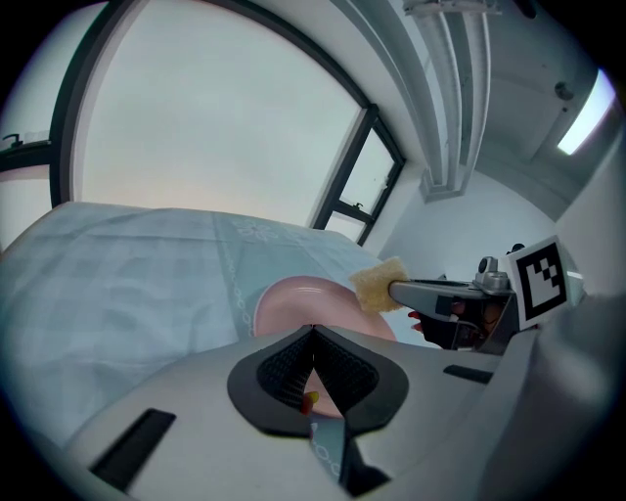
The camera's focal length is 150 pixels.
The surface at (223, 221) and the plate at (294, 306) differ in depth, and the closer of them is the plate at (294, 306).
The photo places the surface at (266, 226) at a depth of 21.9 inches.
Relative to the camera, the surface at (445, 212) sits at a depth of 72.5 inches.
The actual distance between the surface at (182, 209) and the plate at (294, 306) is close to 19.0 inches.
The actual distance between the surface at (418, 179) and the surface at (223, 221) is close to 77.0 inches.
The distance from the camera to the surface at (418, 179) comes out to 55.5 inches.
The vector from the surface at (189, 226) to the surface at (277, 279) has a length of 11.4 inches.
